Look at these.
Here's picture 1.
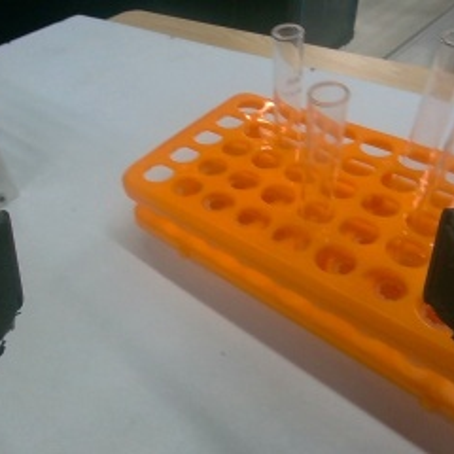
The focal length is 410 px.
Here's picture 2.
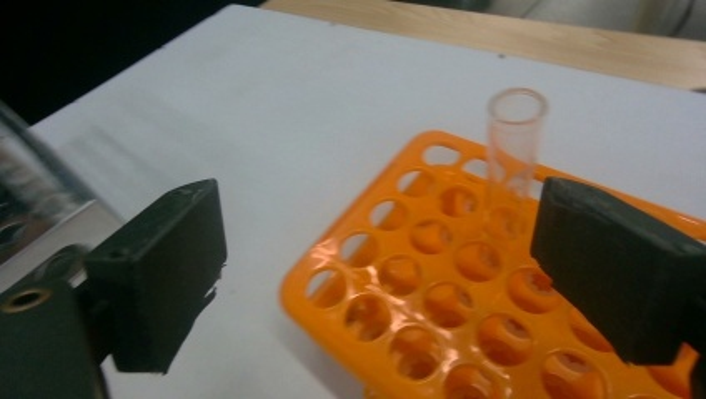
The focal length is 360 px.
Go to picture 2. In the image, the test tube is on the right.
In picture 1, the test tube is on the right.
